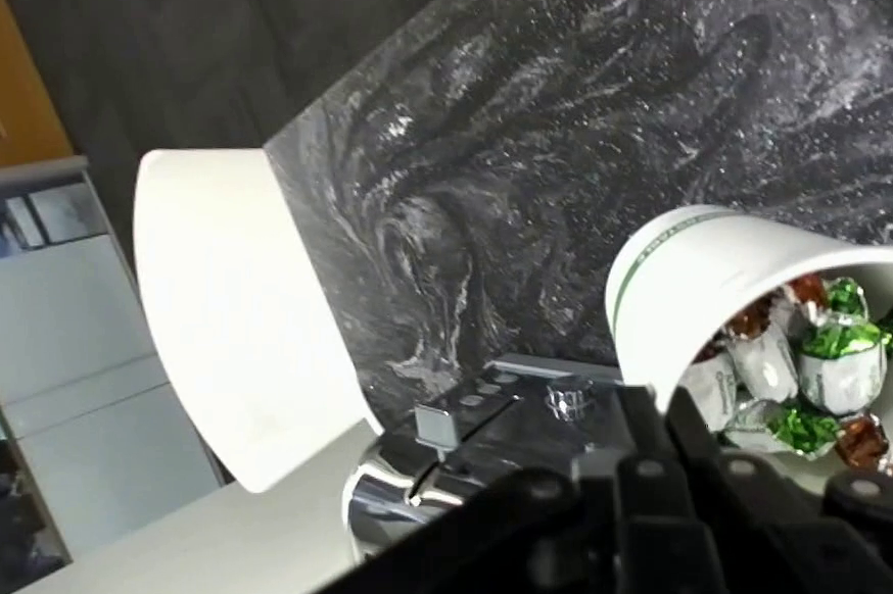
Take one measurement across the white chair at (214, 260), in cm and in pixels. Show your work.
Real size ≈ 42.4 cm
Edge pixels: (168, 150), (300, 464)
Size in the image = √((300 - 168)² + (464 - 150)²) = 341 px
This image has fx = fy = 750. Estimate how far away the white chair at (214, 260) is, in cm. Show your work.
Distance from the camera = focal length · real size / size in the image = 750 · 42.4 / 341 = 93.3 cm
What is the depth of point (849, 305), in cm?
20.2
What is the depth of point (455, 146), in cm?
52.2
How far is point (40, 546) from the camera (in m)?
3.26
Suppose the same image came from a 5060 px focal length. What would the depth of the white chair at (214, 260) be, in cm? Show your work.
Distance from the camera = focal length · real size / size in the image = 5060 · 42.4 / 341 = 629.2 cm
